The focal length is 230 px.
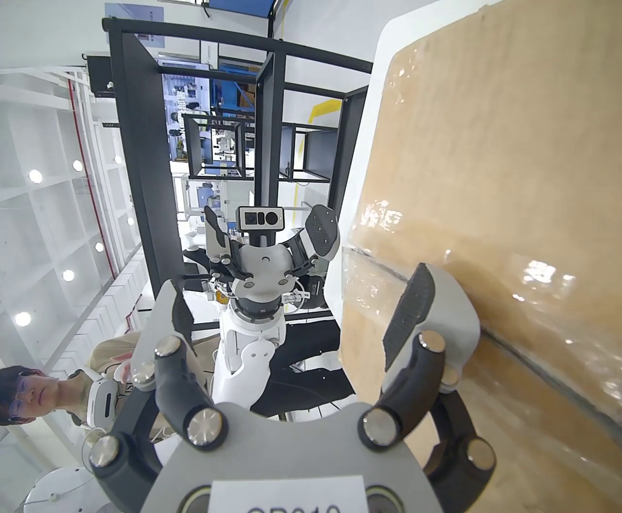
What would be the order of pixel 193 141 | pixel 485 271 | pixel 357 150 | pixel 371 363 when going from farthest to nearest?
pixel 193 141 > pixel 357 150 > pixel 371 363 > pixel 485 271

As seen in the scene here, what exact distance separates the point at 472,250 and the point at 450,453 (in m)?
0.074

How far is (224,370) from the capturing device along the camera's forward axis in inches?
13.99

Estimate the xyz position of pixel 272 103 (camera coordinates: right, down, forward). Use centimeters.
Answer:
(-8.8, -36.2, 54.9)

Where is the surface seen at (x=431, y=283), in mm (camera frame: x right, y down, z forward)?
(44, 11, 83)

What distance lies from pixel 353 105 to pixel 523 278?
86.4 cm

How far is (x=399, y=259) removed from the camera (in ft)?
0.445

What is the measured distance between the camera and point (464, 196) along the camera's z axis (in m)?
0.099

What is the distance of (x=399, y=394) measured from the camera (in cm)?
6.2

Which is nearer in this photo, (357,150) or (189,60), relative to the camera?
(357,150)

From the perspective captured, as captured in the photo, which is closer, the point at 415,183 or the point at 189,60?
the point at 415,183

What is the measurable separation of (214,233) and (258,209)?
0.123 metres

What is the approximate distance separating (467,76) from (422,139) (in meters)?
0.031

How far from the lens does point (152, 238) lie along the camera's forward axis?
0.596 metres

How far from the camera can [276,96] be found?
541 millimetres

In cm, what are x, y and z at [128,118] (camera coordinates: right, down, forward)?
(-38.7, -29.0, 47.3)

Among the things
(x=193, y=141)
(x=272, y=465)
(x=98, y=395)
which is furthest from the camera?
(x=193, y=141)

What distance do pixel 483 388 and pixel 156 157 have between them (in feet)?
2.646

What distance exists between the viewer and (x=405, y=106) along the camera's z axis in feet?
0.414

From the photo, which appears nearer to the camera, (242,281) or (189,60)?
(242,281)

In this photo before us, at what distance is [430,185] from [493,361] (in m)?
0.082

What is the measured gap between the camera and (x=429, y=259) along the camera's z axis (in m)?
0.119

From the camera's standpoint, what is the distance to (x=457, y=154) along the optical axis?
100 mm
